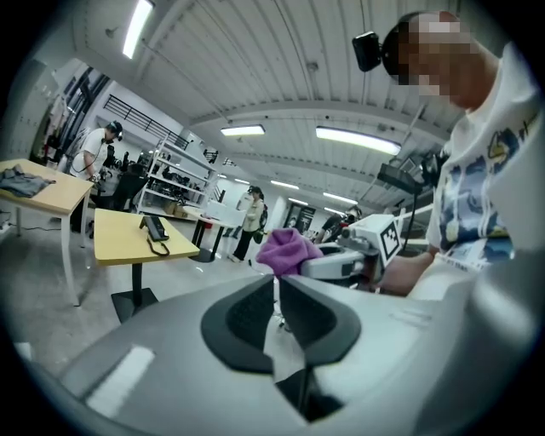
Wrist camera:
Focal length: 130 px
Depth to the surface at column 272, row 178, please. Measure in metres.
5.00
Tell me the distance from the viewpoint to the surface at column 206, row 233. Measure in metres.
3.32
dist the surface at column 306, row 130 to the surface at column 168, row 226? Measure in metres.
2.58
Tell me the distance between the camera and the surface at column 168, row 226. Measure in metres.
0.87
